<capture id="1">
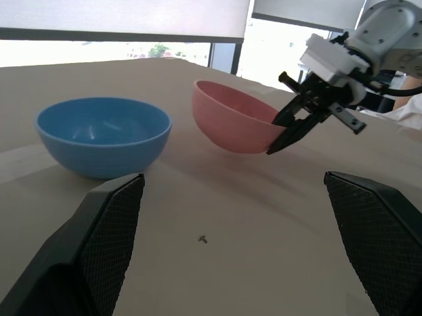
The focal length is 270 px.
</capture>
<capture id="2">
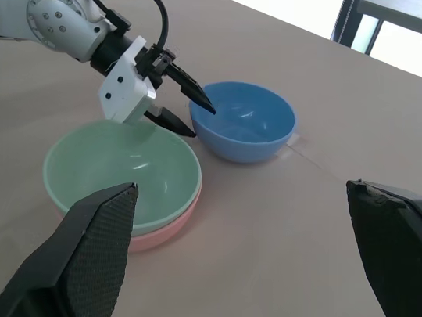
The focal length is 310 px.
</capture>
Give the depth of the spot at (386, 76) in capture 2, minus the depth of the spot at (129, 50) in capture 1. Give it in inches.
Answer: -17.0 in.
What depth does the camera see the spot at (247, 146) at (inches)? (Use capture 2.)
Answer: Approximately 13.0 in.
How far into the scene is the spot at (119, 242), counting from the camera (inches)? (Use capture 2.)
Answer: Approximately 3.3 in.
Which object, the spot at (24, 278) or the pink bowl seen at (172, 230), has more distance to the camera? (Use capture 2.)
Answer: The pink bowl seen at (172, 230).
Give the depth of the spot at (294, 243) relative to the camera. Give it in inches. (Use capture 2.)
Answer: Approximately 12.3 in.
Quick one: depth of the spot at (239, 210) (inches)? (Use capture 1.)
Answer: Approximately 10.4 in.
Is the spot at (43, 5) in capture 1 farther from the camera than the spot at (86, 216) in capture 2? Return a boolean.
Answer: True
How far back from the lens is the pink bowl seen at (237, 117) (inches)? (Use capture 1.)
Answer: Approximately 11.8 in.
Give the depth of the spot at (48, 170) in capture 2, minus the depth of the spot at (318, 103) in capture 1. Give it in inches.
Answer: -1.6 in.
